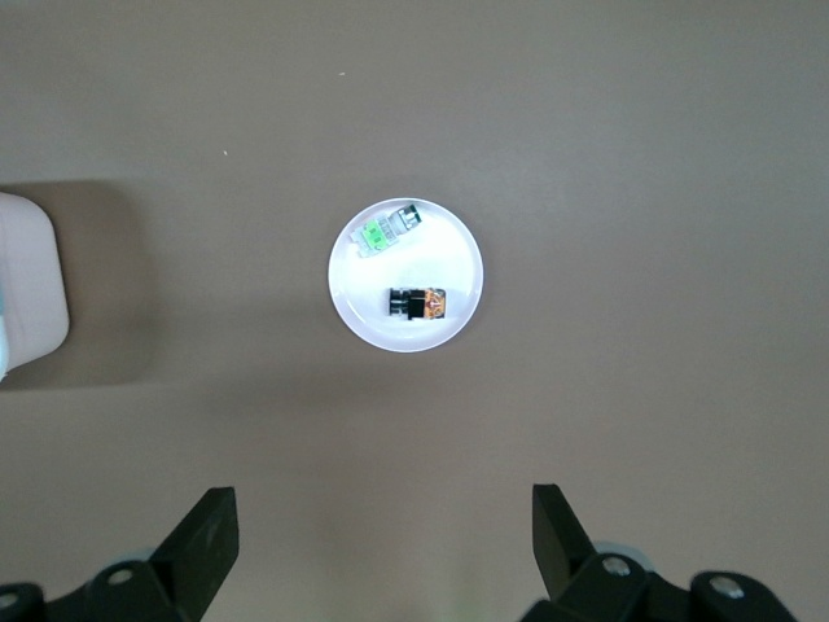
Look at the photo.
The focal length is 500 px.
[INFO] lens-to-small pale pink plate at pixel <356, 312> distance (cm): 62
[INFO] estimated depth of the orange switch at pixel <420, 303> (cm): 60
[INFO] the small pale pink plate at pixel <356, 312> / the orange switch at pixel <420, 303> distance (cm): 8
[INFO] the small pale pink plate at pixel <356, 312> width estimate (cm): 19
